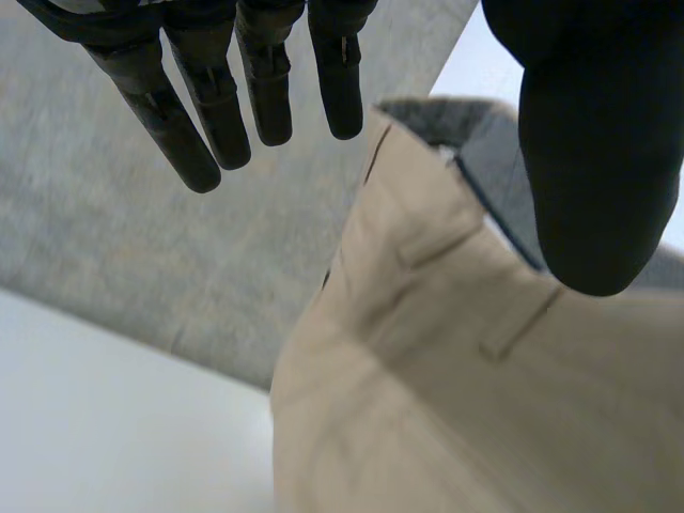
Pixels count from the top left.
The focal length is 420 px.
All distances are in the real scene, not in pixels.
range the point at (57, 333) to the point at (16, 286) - 7.2 cm
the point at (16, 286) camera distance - 46.7 cm
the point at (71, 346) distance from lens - 46.1 cm
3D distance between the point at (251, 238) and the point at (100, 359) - 21.8 cm
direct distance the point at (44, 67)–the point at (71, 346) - 29.9 cm
